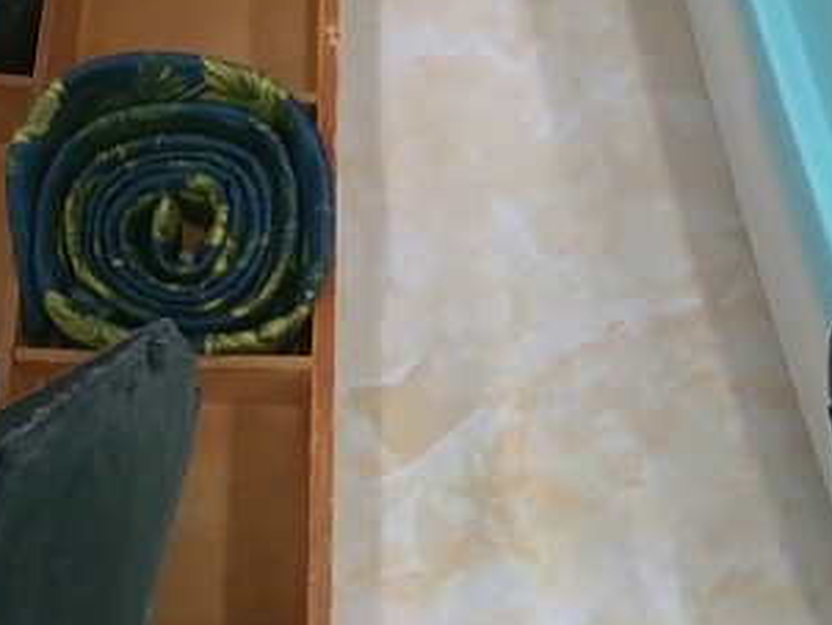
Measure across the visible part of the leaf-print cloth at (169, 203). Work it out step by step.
True size ≈ 8.7 cm
Edges: (9, 203), (333, 203)
Size in pixels = 333 - 9 = 324 px
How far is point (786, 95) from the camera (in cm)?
32.3
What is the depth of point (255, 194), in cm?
32.8
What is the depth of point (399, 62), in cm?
40.5
